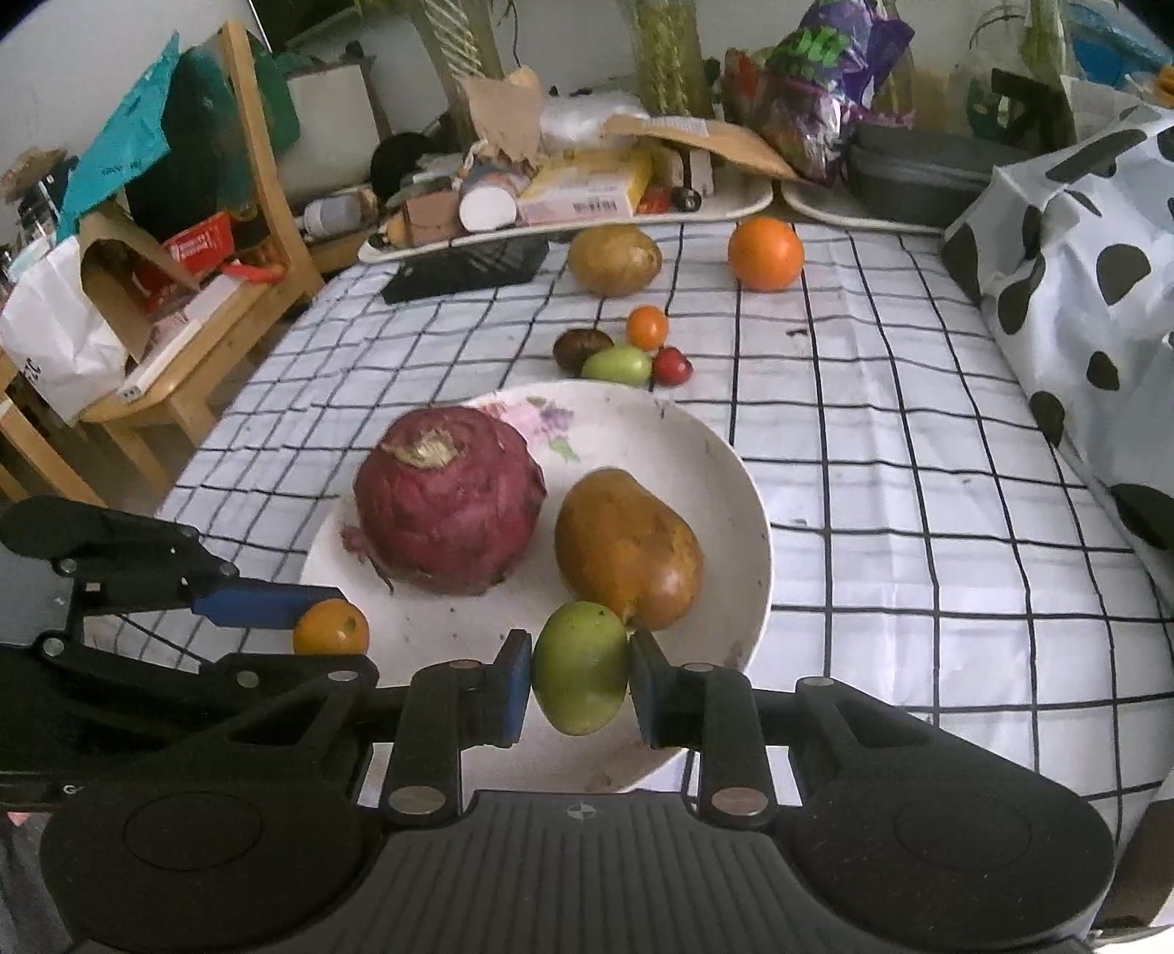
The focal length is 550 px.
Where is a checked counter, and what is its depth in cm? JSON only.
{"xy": [916, 514], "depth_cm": 21.4}
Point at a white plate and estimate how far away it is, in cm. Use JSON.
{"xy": [704, 456], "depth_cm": 22.7}
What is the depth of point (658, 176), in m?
0.460
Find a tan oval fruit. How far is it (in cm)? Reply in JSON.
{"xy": [615, 258], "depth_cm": 33.4}
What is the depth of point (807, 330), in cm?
30.4
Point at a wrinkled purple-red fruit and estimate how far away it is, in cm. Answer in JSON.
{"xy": [452, 508], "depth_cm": 19.2}
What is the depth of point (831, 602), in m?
0.201
